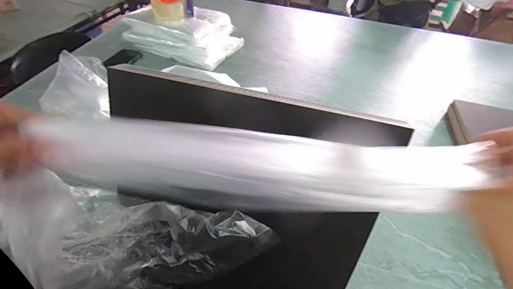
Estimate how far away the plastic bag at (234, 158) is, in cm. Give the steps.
Endpoints: (27, 136), (502, 170)
True size: about 40.2 cm
Size in the image = sqrt((502 - 27)^2 + (170 - 136)^2) = 476 px
Focal length: about 260 px
Depth = focal length * true size / size in the image = 260 * 40.2 / 476 = 22.0 cm
